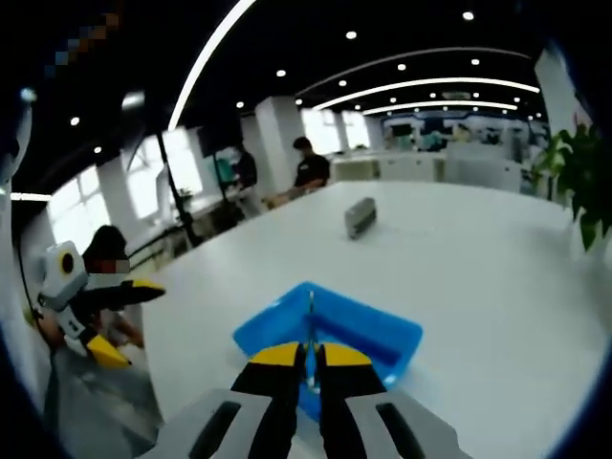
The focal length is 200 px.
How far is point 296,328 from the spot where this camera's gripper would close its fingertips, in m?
0.144

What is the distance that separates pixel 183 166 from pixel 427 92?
5931 mm

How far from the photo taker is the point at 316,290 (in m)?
0.250

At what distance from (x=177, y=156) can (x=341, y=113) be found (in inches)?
181.68

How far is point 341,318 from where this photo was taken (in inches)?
9.14

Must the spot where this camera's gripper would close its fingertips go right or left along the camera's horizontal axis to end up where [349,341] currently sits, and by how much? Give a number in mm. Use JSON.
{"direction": "right", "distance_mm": 44}

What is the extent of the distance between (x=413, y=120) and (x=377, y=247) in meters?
5.580

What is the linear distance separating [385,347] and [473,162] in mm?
1473

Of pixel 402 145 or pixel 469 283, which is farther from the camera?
pixel 402 145

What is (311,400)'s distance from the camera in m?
0.126

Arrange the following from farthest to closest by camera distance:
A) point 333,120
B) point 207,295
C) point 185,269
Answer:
point 333,120 → point 185,269 → point 207,295

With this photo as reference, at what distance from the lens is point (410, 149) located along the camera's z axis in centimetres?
425.6

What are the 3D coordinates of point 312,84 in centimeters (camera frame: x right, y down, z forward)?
(6.6, -319.5, 311.9)

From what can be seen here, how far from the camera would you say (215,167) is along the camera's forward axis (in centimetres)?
159.4

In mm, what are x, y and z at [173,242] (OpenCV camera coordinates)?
(-1507, -24, 1898)

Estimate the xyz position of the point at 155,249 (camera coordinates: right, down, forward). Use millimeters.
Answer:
(-2633, 77, 2753)

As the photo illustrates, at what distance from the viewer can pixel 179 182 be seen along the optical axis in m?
3.172

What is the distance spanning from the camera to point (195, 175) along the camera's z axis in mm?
3369

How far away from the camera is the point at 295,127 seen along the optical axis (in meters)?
3.465

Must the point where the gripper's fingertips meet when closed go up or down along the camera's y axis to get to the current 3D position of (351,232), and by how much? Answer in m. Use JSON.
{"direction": "up", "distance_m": 0.089}

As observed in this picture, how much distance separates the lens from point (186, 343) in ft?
0.846

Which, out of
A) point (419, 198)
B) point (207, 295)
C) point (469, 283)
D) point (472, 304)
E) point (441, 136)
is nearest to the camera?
point (472, 304)

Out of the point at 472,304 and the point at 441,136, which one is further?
the point at 441,136

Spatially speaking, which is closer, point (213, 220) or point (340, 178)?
point (213, 220)

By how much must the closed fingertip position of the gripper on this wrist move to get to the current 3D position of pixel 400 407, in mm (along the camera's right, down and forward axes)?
(26, -9, -81)

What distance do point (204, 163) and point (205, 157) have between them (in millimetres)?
2211

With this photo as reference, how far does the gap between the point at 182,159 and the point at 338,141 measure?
4.153 meters
